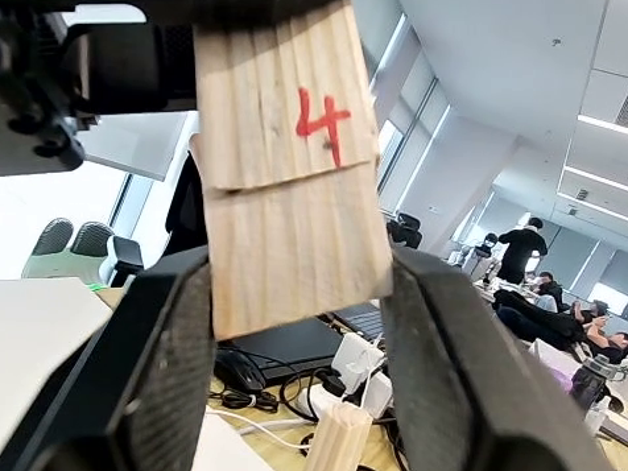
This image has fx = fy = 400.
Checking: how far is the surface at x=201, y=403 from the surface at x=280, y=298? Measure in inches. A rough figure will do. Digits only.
1
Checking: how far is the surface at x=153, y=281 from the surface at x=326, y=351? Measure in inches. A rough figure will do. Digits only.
32
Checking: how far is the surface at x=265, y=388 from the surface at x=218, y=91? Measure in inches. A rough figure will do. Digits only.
25
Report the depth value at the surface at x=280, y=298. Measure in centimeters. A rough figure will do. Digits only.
9
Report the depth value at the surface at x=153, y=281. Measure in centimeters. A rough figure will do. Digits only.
7
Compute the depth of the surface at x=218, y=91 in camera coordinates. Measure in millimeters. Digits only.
96
